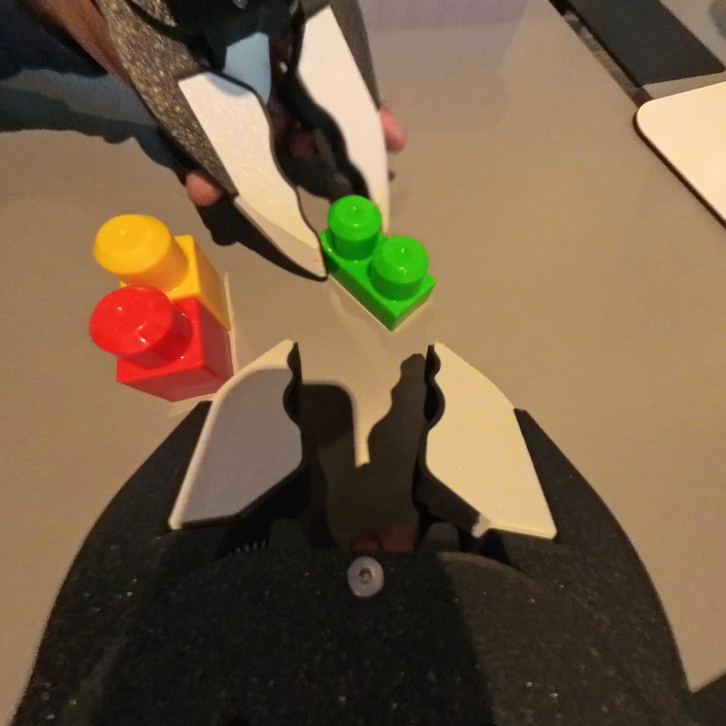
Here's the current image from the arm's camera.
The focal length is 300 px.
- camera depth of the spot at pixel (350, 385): 15.9 cm
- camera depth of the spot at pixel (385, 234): 18.5 cm
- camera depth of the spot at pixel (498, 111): 23.5 cm
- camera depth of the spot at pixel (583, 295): 18.5 cm
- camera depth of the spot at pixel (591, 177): 21.7 cm
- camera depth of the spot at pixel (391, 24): 26.2 cm
